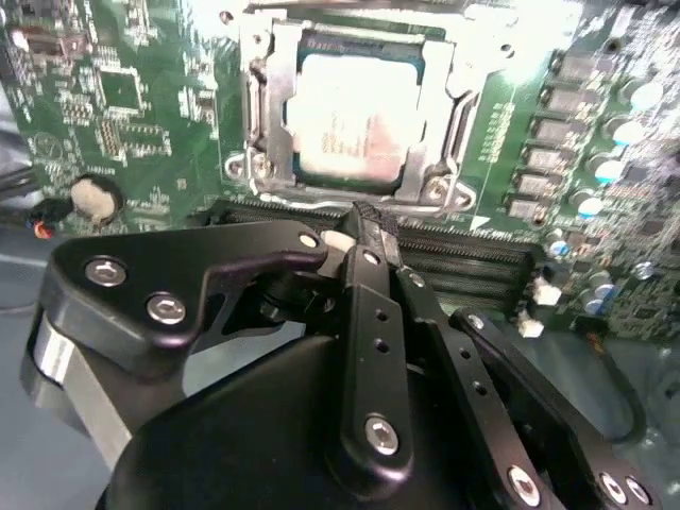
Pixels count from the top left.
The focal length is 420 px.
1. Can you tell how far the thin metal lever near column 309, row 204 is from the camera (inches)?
Approximately 7.0 in.
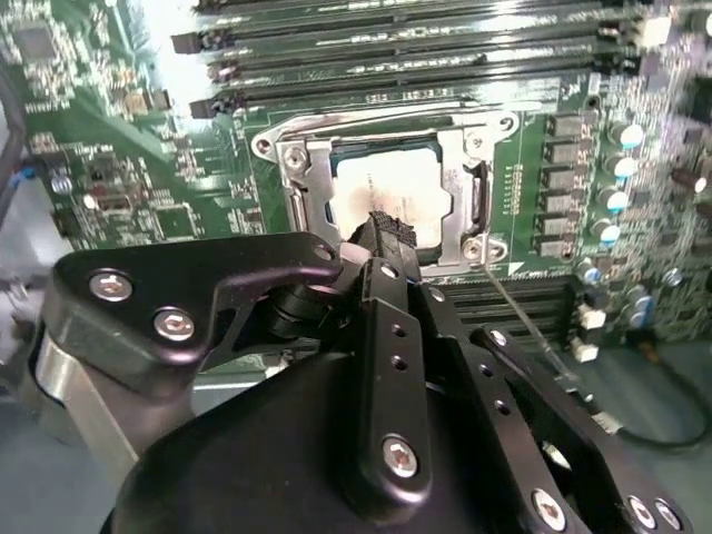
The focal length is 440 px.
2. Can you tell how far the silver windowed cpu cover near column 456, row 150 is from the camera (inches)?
Approximately 6.5 in.
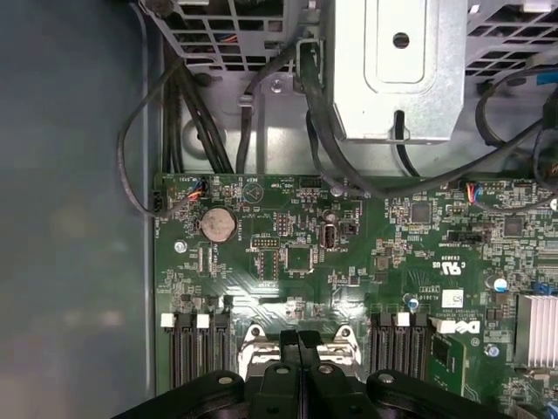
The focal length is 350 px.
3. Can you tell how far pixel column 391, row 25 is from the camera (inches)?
Approximately 4.9 in.
